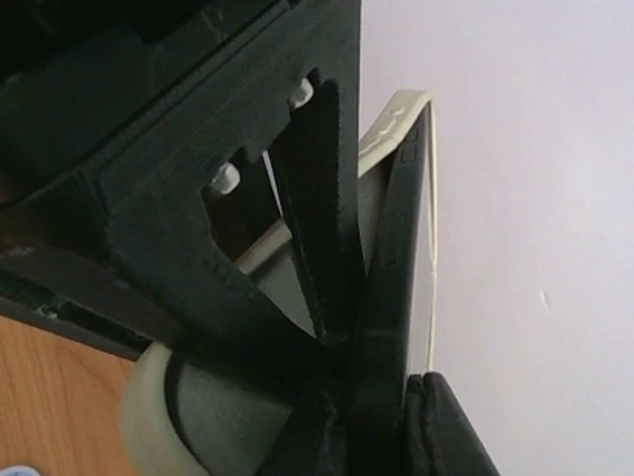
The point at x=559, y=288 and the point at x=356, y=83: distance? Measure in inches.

Roughly 14.6 in in a straight line.

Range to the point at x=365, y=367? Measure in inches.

Close to 3.4 in.

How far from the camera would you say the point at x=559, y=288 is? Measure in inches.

Roughly 16.8 in from the viewpoint.

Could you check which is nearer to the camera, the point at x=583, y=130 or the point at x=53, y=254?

That would be the point at x=53, y=254.

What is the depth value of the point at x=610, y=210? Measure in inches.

15.7 in.

